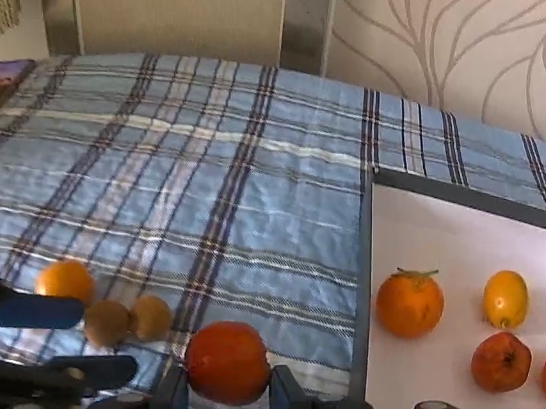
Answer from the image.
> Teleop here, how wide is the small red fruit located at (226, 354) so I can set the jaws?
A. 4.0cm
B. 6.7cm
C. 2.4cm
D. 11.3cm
C
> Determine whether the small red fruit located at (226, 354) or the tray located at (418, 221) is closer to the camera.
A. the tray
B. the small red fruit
B
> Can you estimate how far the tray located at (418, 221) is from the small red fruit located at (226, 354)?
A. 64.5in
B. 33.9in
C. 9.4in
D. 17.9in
C
